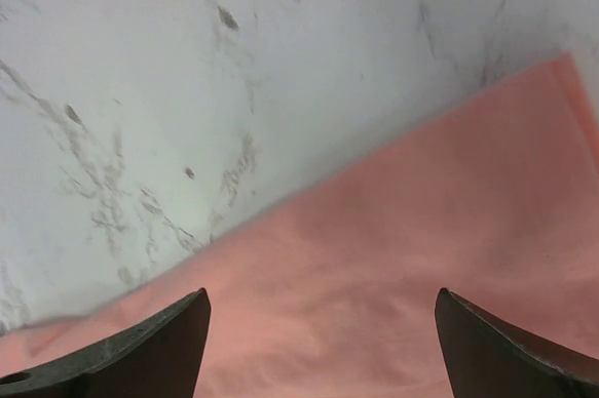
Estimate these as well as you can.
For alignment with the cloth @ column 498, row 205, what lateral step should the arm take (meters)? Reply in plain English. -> Seen from the wrist camera, the cloth is offset from the fingertips by 0.071 metres to the right.
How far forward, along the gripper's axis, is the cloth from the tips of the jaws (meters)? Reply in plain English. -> The gripper's remaining advance to be level with the cloth is 0.036 metres.
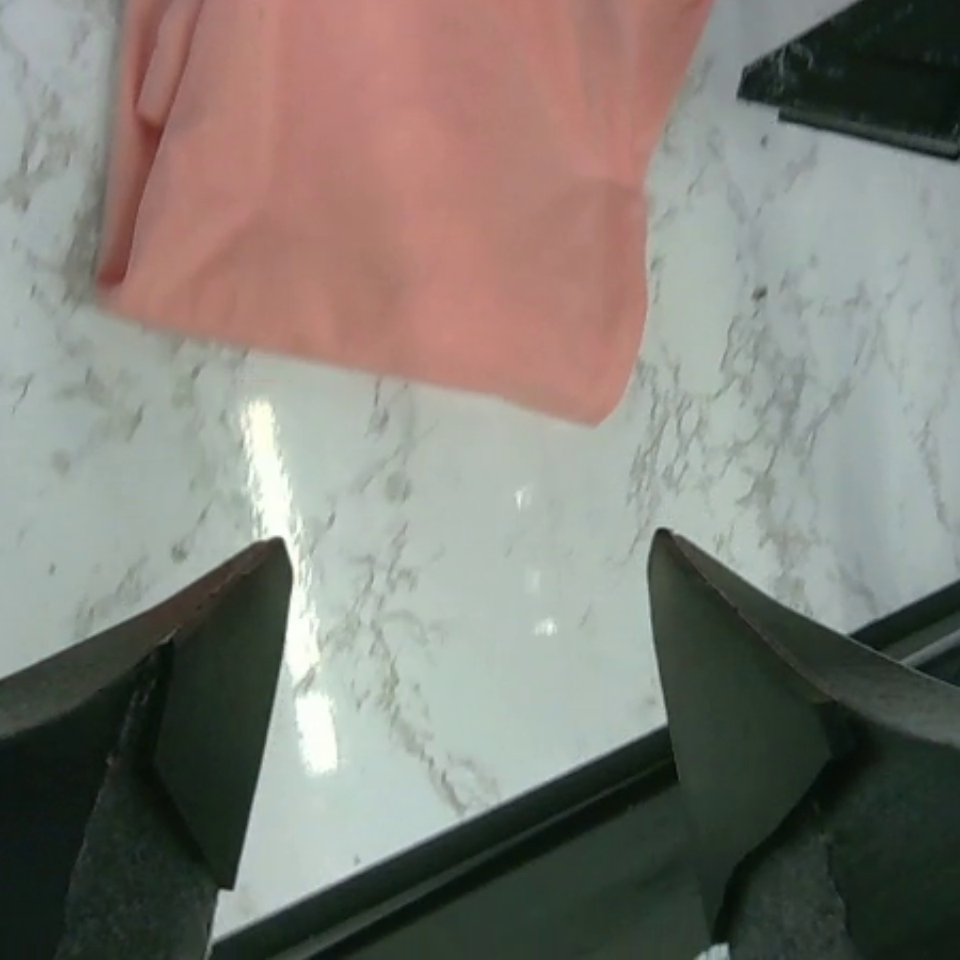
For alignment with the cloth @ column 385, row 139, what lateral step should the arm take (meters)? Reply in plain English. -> Seen from the wrist camera, the cloth is offset from the fingertips by 0.034 metres to the left.
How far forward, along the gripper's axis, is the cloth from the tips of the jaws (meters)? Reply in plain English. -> The gripper's remaining advance to be level with the cloth is 0.231 metres.
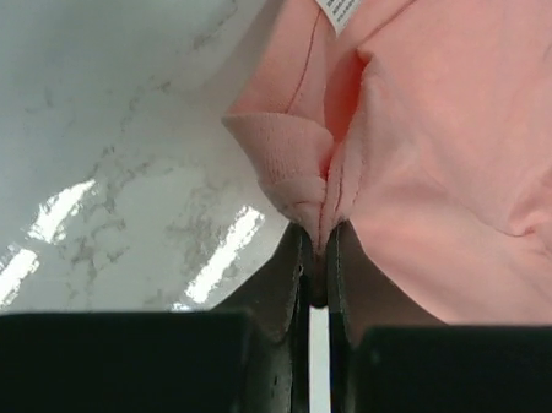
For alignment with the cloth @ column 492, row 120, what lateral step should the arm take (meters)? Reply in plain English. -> Seen from the wrist camera, the cloth is offset from the fingertips by 0.094 metres to the right.
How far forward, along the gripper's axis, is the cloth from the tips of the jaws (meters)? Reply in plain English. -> The gripper's remaining advance to be level with the cloth is 0.108 metres.
